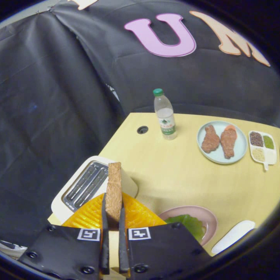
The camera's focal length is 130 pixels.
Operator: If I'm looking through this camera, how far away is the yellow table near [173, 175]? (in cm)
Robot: 38.7 cm.
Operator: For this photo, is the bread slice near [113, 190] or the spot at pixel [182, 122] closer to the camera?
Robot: The bread slice near [113, 190].
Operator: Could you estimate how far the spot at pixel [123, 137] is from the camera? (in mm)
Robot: 609 mm.
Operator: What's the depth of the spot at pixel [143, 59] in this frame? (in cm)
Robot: 51.7 cm.
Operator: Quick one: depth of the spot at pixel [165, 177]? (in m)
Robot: 0.389 m.
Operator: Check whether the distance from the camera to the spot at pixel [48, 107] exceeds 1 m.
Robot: No.
